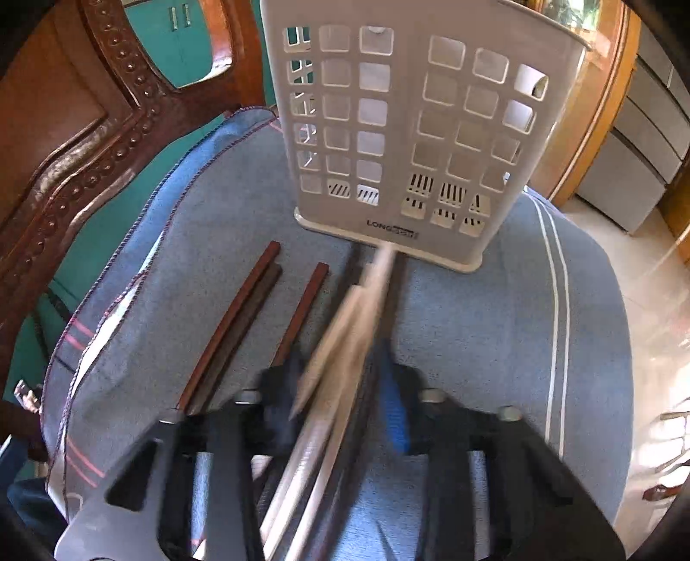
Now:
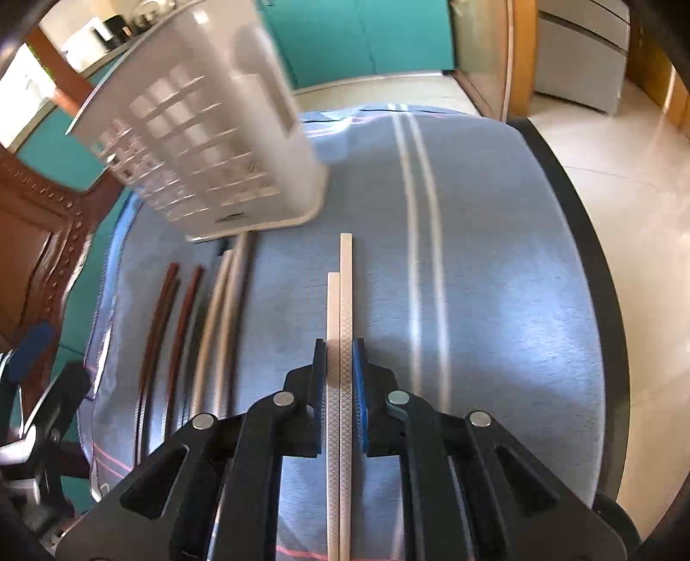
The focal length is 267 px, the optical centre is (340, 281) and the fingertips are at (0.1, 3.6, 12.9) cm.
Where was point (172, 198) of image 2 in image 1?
[341, 168]
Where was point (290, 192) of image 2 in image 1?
[483, 240]
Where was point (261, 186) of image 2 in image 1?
[467, 222]
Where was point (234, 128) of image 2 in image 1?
[512, 163]
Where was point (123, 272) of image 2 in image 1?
[181, 218]
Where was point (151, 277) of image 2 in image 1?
[226, 244]
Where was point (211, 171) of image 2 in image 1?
[442, 176]
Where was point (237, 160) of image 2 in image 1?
[482, 189]
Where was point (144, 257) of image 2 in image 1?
[219, 214]
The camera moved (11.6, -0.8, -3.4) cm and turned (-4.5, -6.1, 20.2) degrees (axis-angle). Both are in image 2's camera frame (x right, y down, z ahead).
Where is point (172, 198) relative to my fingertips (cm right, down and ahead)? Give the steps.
Same point in image 1: (341, 168)
Lens distortion: too large to triangulate
Estimated depth ≈ 16.2 cm
Right of the camera ≈ -12.5 cm
Down from the camera ≈ -6.1 cm
Offset = (right, down, depth) - fingertips = (-12.5, -6.1, 16.2) - (0.1, 3.6, 12.9) = (-12.6, -9.7, 3.3) cm
Between the fingers? no
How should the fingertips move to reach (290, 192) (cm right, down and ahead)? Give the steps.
Same point in image 1: (483, 240)
Lens distortion: too large to triangulate
Estimated depth ≈ 16.3 cm
Right of the camera ≈ -3.3 cm
Down from the camera ≈ -5.7 cm
Offset = (right, down, depth) - fingertips = (-3.3, -5.7, 16.3) - (0.1, 3.6, 12.9) = (-3.4, -9.3, 3.4) cm
Between the fingers? no
